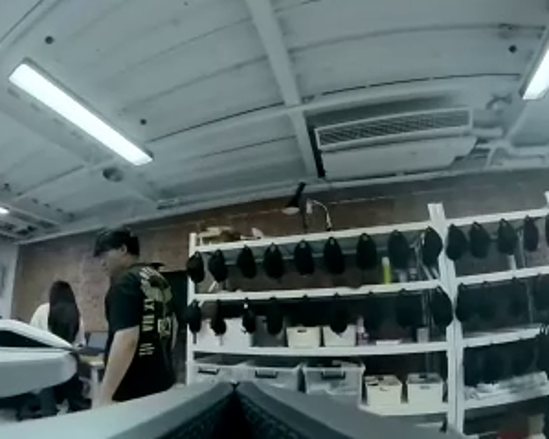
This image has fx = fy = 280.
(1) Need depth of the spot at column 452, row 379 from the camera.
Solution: 1.49 m
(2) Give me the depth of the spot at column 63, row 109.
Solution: 1.42 m
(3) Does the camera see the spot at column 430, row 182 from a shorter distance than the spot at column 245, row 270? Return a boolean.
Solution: false
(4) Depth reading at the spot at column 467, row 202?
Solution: 2.41 m
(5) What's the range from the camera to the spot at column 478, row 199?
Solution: 2.39 m
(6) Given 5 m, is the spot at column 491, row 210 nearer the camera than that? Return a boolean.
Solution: true
